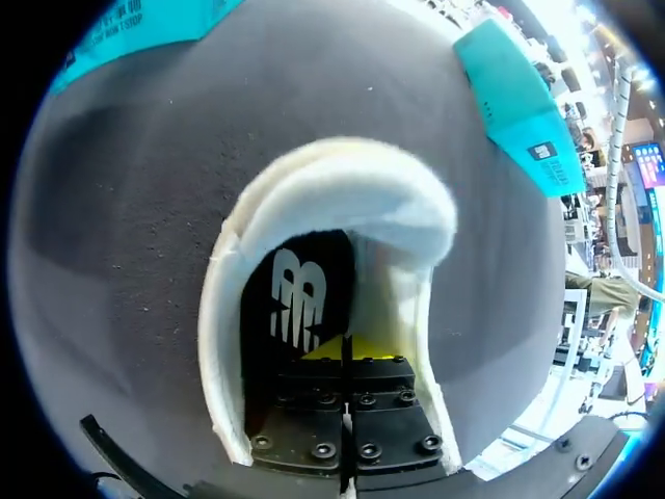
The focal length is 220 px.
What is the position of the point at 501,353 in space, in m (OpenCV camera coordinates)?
(0.245, 0.157, 0.259)

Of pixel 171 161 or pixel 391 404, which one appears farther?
pixel 171 161

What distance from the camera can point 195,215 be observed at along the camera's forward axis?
11.7 centimetres

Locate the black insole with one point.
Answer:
[296,303]

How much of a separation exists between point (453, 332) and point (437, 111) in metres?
0.261

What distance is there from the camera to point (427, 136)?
19.9 centimetres

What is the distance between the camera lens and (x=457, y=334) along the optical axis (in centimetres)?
20.9

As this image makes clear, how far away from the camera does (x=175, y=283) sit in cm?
11.1

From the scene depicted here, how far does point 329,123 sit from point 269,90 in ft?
0.200

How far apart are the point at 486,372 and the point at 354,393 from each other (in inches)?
11.57

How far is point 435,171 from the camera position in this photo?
0.658 ft

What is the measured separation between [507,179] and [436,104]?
0.178 meters

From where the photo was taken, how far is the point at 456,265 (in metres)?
0.208

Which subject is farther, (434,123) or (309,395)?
(434,123)

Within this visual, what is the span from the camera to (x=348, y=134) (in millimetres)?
162

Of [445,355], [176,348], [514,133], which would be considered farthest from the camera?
[514,133]

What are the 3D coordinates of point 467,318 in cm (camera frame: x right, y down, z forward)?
(13.6, 7.2, 21.6)

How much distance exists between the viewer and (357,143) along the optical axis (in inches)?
6.51
